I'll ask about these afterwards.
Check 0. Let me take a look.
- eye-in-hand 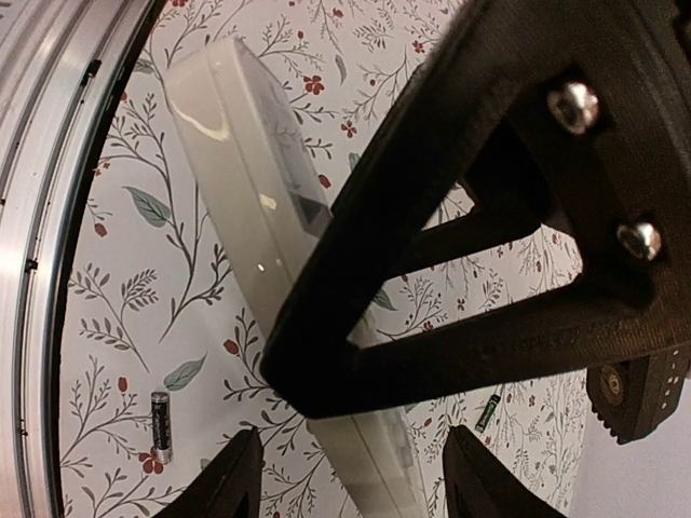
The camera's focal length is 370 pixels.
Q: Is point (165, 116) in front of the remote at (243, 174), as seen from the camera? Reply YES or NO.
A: NO
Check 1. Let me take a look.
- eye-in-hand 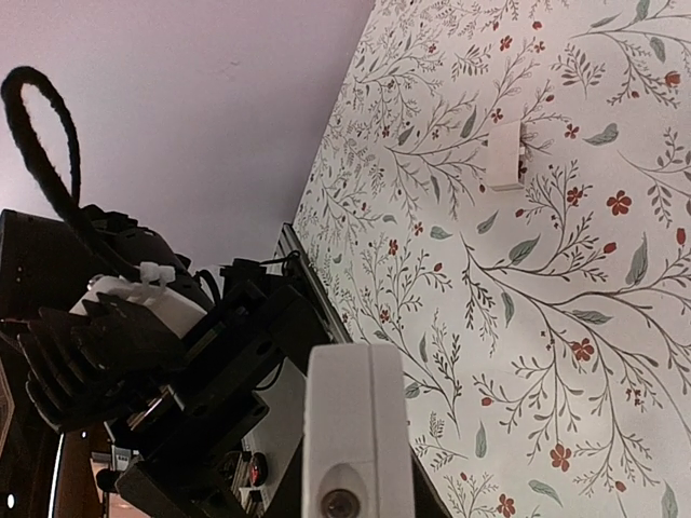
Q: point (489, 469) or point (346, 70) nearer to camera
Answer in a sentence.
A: It's point (489, 469).
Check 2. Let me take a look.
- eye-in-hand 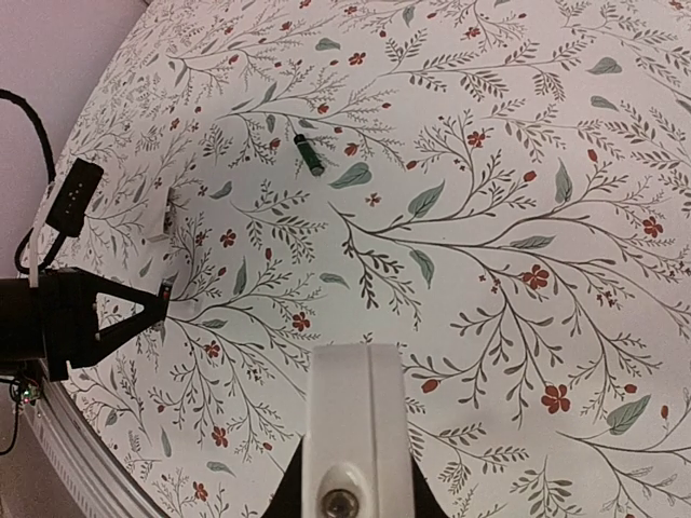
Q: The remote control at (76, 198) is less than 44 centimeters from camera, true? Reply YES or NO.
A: YES
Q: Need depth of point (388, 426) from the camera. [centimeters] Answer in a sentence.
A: Its depth is about 6.1 centimeters.
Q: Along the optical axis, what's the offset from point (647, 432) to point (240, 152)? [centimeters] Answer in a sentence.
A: Point (240, 152) is farther by 17.6 centimeters.
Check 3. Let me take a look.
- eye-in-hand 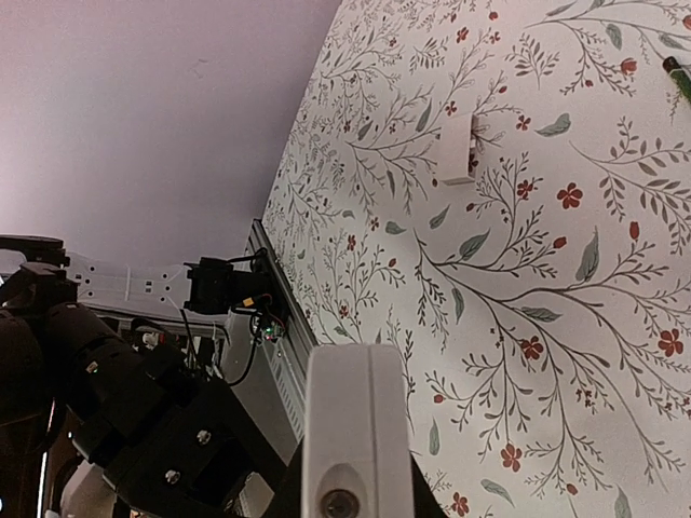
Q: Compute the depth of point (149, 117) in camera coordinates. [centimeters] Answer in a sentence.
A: It's about 59.7 centimeters away.
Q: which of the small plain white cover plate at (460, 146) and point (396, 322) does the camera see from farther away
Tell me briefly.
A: Point (396, 322), by depth.
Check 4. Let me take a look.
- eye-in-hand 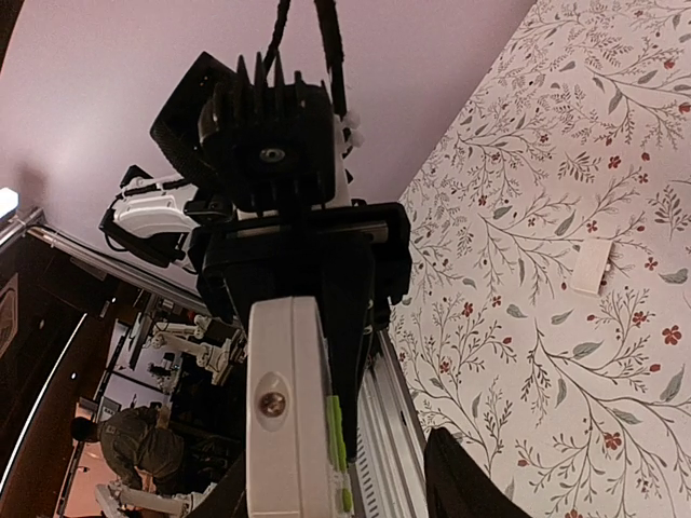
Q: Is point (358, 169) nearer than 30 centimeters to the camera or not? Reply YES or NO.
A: NO
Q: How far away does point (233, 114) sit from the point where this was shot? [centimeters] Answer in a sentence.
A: It's roughly 8.3 centimeters from the lens.
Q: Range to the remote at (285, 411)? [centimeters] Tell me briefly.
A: Around 6.4 centimeters.
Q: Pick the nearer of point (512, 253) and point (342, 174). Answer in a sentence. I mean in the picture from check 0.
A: The nearer one is point (342, 174).
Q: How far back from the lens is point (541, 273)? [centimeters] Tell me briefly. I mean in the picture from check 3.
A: Roughly 20.7 centimeters from the viewpoint.
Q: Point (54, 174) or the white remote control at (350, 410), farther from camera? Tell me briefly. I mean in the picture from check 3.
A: Point (54, 174).
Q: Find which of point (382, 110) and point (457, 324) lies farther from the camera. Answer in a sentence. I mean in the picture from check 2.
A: I'd go with point (382, 110).
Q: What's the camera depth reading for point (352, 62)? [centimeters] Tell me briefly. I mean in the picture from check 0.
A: 29.7 centimeters or so.
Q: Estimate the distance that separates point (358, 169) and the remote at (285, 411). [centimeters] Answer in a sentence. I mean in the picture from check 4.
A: I get 71.2 centimeters.
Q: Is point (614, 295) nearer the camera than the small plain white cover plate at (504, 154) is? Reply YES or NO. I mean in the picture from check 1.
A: YES
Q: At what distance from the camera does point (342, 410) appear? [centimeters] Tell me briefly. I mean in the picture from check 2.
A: About 6.2 centimeters.
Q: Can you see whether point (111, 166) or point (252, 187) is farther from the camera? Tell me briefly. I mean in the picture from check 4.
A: Farther: point (111, 166)
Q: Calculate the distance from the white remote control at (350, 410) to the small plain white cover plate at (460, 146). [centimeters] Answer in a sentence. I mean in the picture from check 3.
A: That's roughly 25.0 centimeters.
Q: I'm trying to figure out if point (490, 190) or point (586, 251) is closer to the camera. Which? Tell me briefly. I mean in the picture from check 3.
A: Going with point (586, 251).
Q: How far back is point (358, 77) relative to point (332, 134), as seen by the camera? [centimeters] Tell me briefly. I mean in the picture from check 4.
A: Around 55.3 centimeters, I think.
